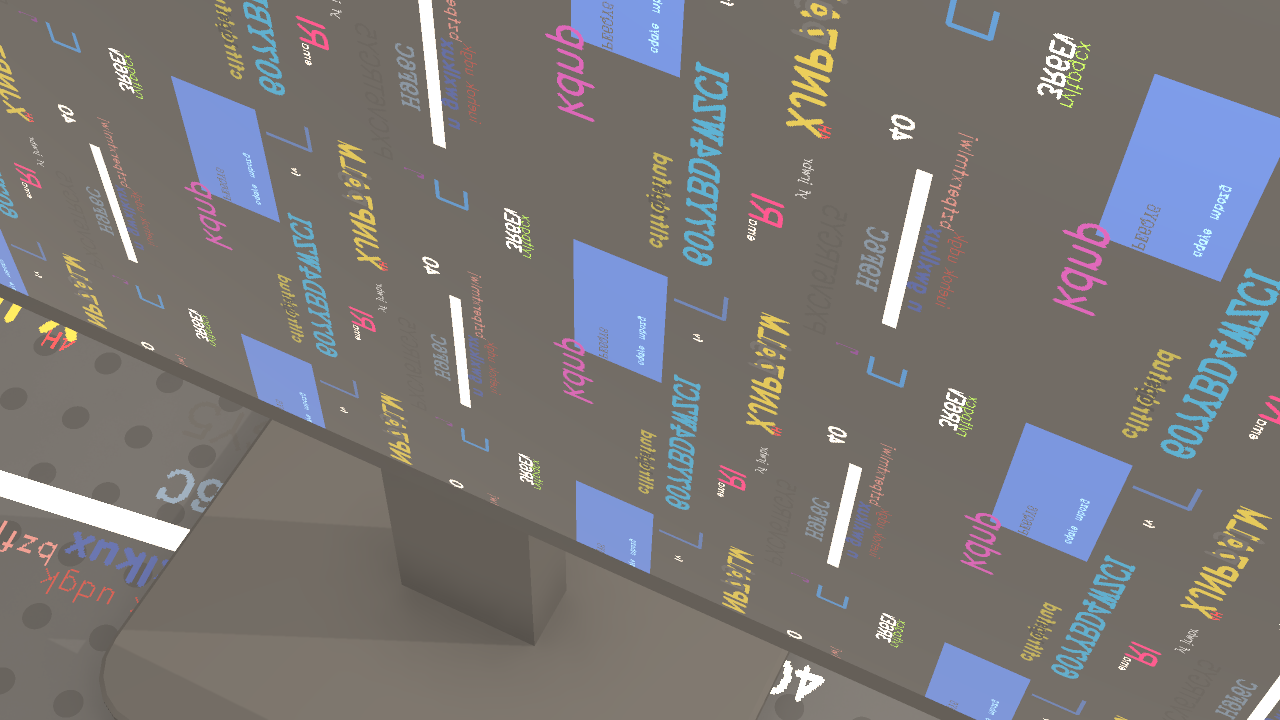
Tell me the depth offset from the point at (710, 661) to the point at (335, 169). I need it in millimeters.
-204
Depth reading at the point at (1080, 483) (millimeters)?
422
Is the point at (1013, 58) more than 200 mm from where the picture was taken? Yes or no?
Yes.
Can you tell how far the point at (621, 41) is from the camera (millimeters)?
377
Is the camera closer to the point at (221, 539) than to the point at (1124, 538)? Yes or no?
No.
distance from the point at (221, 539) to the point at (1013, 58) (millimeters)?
439
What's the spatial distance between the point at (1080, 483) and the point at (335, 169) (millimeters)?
196
